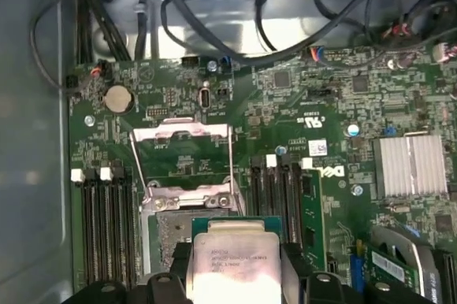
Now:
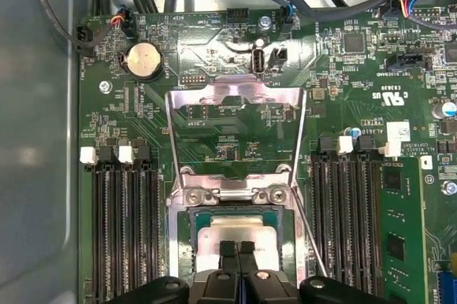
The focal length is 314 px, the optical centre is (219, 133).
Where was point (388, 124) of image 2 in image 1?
[310, 142]
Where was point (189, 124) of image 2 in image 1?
[155, 147]
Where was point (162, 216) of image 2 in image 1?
[136, 220]
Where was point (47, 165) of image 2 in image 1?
[46, 184]
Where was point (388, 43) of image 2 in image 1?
[309, 79]
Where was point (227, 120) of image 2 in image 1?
[184, 144]
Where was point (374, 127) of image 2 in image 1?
[299, 145]
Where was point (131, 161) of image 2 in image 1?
[110, 179]
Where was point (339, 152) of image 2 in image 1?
[267, 166]
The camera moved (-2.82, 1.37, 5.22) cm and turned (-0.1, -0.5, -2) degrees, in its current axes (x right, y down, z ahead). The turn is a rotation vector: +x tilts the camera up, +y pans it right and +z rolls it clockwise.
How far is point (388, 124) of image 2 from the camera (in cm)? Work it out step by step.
In image 1: (310, 142)
Lens distortion: small
Corrected for the turn = (310, 142) rotated by (0.1, 0.5, 2) degrees = (313, 145)
Disparity in x = 313 - 388 = -75 px
Pixels from centre = 313 - 219 = 94 px
Depth = (focal length * move right - pixels from centre * move ahead) / disparity = (314 * (-2.82) - 94 * 5.22) / (-75) = (-885.48 - 490.68) / (-75) = -1376.16 / (-75) = 18.3 cm
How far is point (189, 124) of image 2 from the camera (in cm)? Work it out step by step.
In image 1: (155, 147)
Lens distortion: small
Corrected for the turn = (155, 147) rotated by (0.1, 0.5, 2) degrees = (157, 144)
Disparity in x = 157 - 189 = -32 px
Pixels from centre = 157 - 219 = -62 px
Depth = (focal length * move right - pixels from centre * move ahead) / disparity = (314 * (-2.82) - (-62) * 5.22) / (-32) = (-885.48 - (-323.64)) / (-32) = -561.84 / (-32) = 17.6 cm
